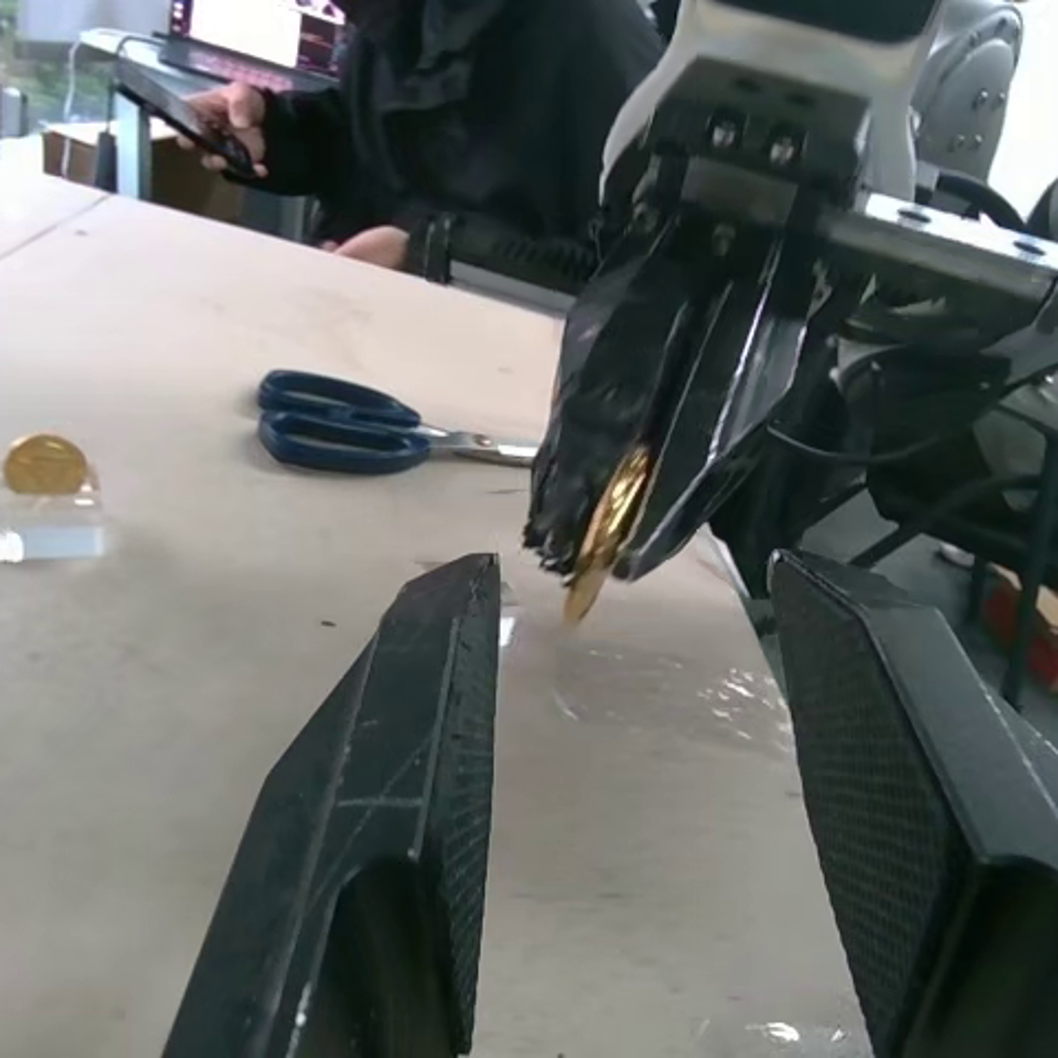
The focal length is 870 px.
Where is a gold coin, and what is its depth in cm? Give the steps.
Position in the image: (42, 463)
Endpoints: (45, 435), (45, 494)
Apparent size = 494 - 435 = 59 px
True size: about 1.9 cm
Depth = focal length * true size / apparent size = 870 * 1.9 / 59 = 28.0 cm
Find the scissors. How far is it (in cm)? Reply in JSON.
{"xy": [322, 424], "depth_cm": 37.9}
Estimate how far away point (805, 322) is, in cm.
14.8
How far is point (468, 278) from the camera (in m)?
0.84
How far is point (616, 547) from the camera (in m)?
0.10
